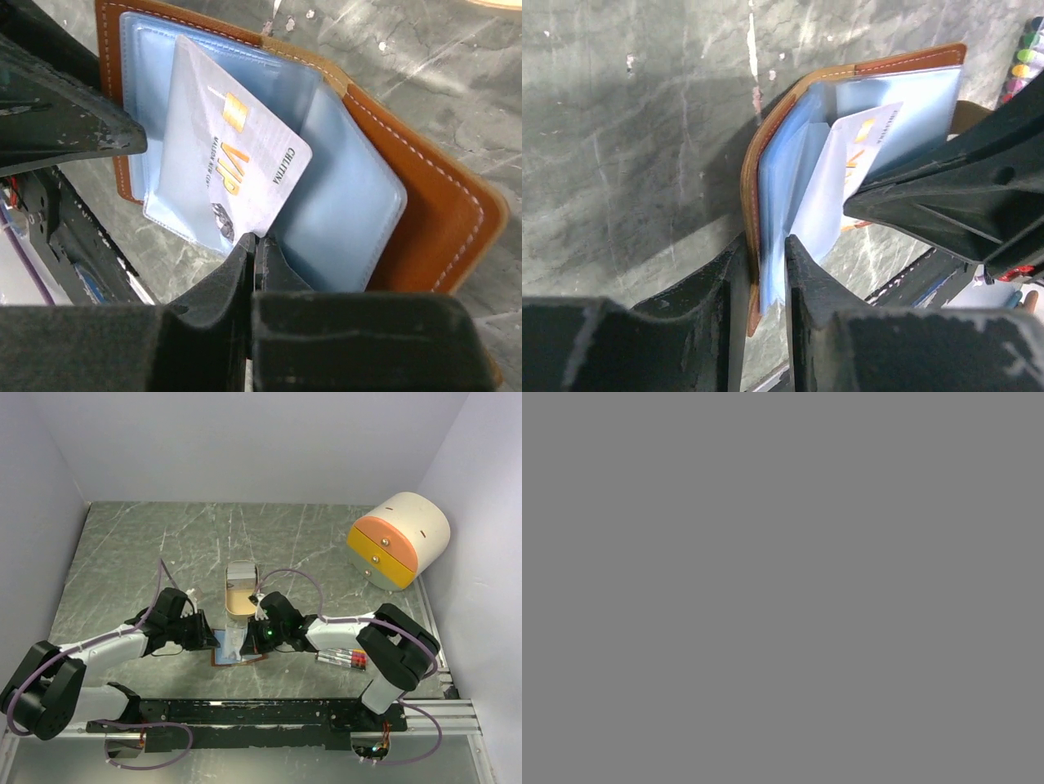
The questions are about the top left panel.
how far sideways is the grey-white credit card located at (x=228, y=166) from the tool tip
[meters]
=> Left 0.011 meters.
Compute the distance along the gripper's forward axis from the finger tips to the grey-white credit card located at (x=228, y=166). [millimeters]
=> 7 millimeters.
